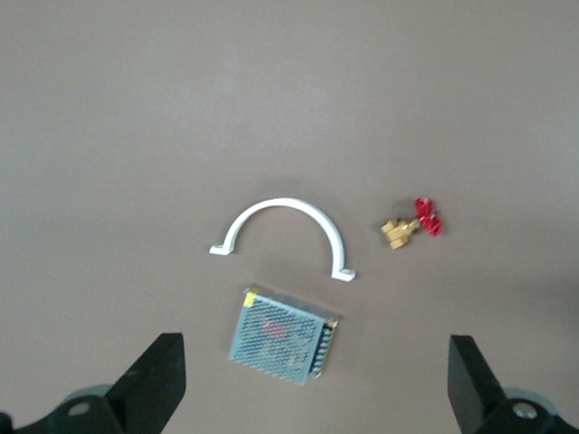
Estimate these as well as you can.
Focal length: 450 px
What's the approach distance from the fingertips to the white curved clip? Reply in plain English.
In the gripper's forward direction, the gap from the tips to the white curved clip measures 42.4 centimeters.

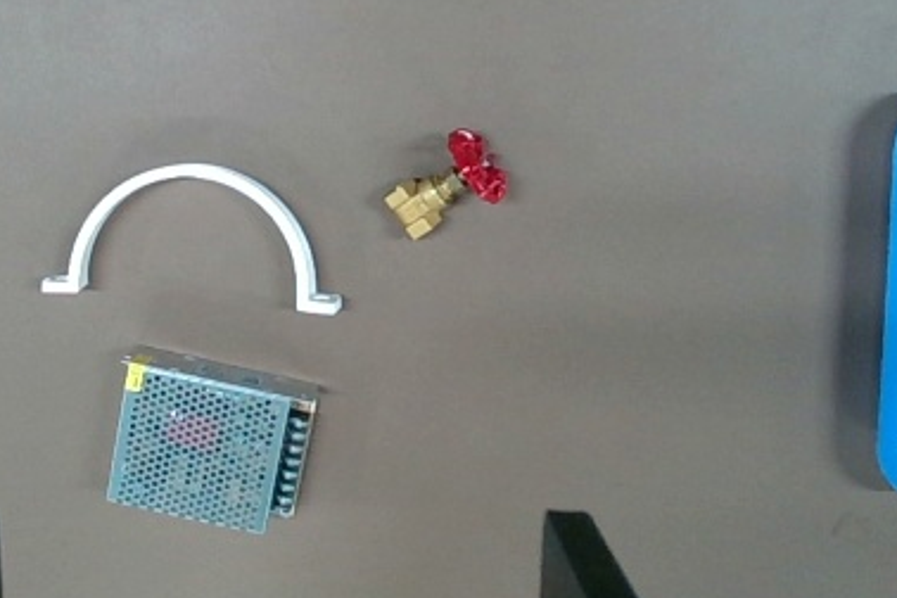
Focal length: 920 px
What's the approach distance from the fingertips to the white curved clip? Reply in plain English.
In the gripper's forward direction, the gap from the tips to the white curved clip measures 43.7 centimeters.

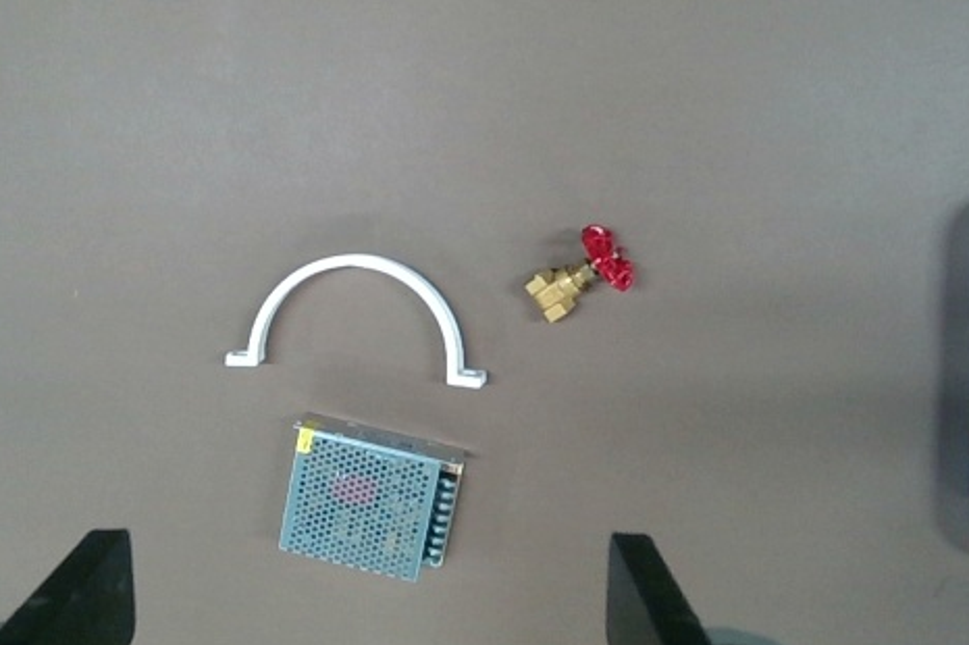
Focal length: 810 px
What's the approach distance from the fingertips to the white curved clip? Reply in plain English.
In the gripper's forward direction, the gap from the tips to the white curved clip measures 43.2 centimeters.

